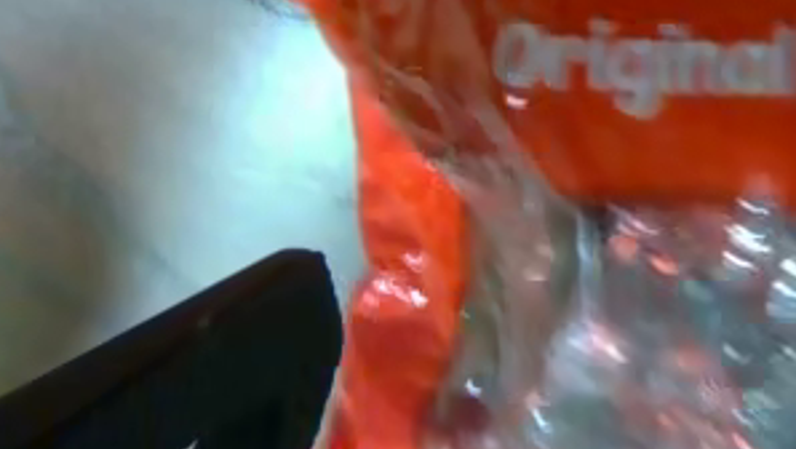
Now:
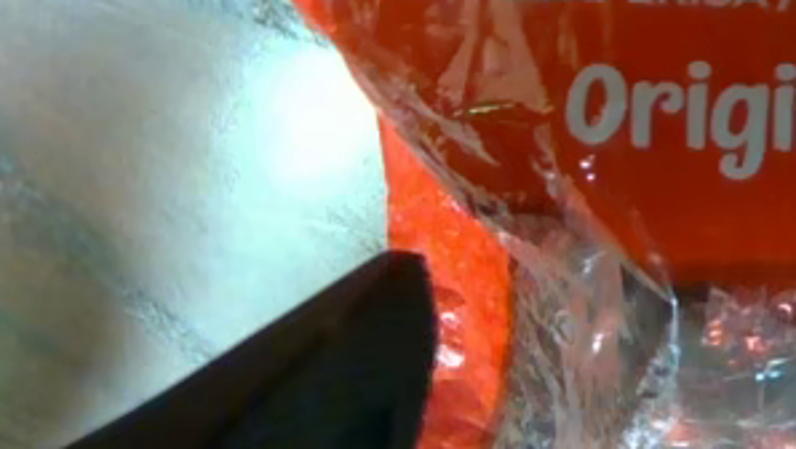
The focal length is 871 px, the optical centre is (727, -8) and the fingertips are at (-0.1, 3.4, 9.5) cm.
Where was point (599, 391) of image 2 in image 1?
[535, 315]
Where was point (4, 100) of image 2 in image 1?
[18, 66]
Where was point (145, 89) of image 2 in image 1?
[144, 56]
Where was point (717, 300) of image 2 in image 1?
[622, 218]
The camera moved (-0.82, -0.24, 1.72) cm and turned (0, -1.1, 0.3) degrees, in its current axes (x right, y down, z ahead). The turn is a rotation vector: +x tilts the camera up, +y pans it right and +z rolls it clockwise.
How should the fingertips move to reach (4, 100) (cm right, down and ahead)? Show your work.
Match in image 1: (18, 66)
Lens distortion: small
With the camera's turn undone = (18, 66) rotated by (0, 1.1, -0.3) degrees = (46, 68)
Parallax in x = 46 − 4 = 42 px
Pixels from centre = 46 − 727 = -681 px
Depth = (focal length × move right − pixels from centre × move ahead) ÷ parallax = (871 × (-0.82) − (-681) × 1.72) ÷ 42 = (-714.22 − (-1171.32)) ÷ 42 = 457.1 ÷ 42 = 10.9 cm
Right of the camera ≈ -9.2 cm
Down from the camera ≈ 1.4 cm
From the fingertips = (right, down, depth) − fingertips = (-9.2, 1.4, 10.9) − (-0.1, 3.4, 9.5) = (-9.1, -2.0, 1.4) cm
Between the fingers? no
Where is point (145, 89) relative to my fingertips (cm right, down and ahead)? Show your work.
Match in image 1: (144, 56)
Lens distortion: small
With the camera's turn undone = (144, 56) rotated by (0, 1.1, -0.3) degrees = (168, 58)
Parallax in y = 58 − 89 = -31 px
Pixels from centre = 58 − (-8) = 66 px
Depth = (focal length × move down − pixels from centre × move ahead) ÷ parallax = (871 × (-0.24) − 66 × 1.72) ÷ (-31) = (-209.04 − 113.52) ÷ (-31) = -322.56 ÷ (-31) = 10.4 cm
Right of the camera = (x − centre x) × depth ÷ focal length = (145 − 727) × 10.4 ÷ 871 = -6.9 cm
Down from the camera = (y − centre y) × depth ÷ focal length = (89 − (-8)) × 10.4 ÷ 871 = 1.2 cm
From the fingertips = (right, down, depth) − fingertips = (-6.9, 1.2, 10.4) − (-0.1, 3.4, 9.5) = (-6.8, -2.2, 0.9) cm
Between the fingers? no
